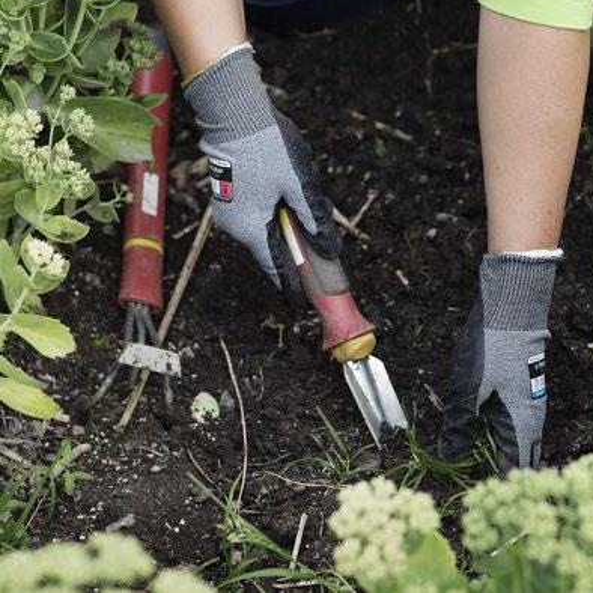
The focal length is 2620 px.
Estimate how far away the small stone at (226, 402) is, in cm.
234.2
